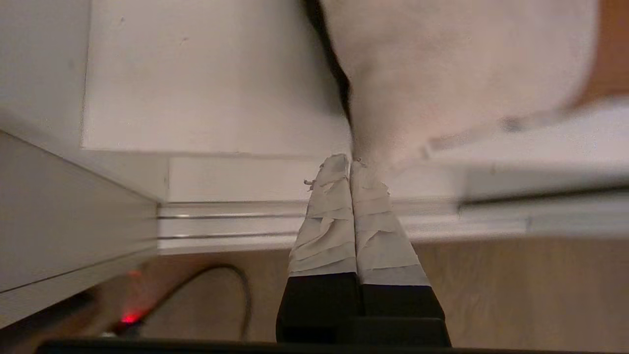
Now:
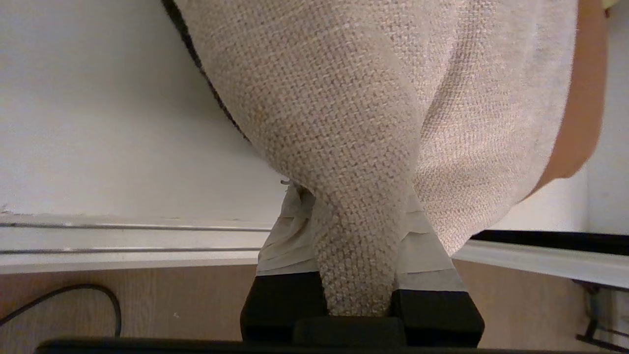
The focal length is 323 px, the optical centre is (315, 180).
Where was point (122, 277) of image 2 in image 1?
[247, 259]
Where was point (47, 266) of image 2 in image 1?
[199, 248]
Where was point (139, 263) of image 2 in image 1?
[261, 245]
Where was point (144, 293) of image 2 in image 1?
[265, 272]
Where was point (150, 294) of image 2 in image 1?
[269, 273]
